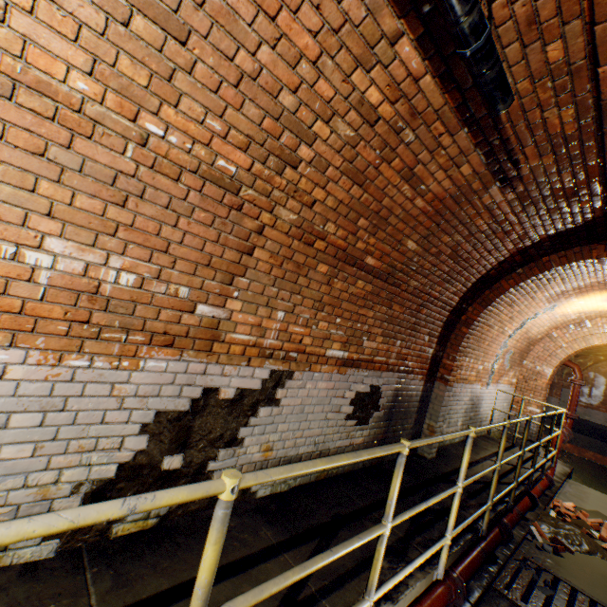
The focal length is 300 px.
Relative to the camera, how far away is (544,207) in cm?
345

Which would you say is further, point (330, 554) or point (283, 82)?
point (283, 82)

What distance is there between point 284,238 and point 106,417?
183 centimetres

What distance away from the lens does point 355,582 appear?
7.48 ft

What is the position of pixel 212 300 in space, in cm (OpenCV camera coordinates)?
(-70, -3, 236)

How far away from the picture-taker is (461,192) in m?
3.04

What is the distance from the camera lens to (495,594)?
3.88 metres

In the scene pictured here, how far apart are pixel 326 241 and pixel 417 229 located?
1158mm

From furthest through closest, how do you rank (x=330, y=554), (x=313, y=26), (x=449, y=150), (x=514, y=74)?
(x=449, y=150), (x=514, y=74), (x=313, y=26), (x=330, y=554)

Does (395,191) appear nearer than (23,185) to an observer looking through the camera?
No

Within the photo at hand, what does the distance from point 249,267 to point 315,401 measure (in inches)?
68.6

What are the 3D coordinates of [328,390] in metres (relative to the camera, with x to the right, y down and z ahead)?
(0.29, 1.00, 3.50)

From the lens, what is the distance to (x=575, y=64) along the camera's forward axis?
195cm

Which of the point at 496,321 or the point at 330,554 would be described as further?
the point at 496,321

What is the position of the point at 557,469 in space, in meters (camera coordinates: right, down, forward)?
(7.97, 5.20, 9.54)

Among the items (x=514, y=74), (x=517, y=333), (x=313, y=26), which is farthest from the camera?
(x=517, y=333)

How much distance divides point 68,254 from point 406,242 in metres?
3.01

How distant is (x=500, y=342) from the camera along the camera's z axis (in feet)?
23.6

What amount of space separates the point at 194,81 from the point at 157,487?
109 inches

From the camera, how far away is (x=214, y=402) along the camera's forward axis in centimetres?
254

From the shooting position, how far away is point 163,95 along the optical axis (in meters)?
1.66

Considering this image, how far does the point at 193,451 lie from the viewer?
8.13ft

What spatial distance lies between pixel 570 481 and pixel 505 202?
10432 millimetres
